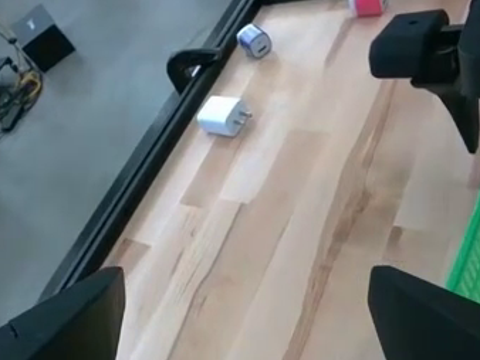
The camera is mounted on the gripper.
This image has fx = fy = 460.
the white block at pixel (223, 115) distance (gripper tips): 0.413 meters
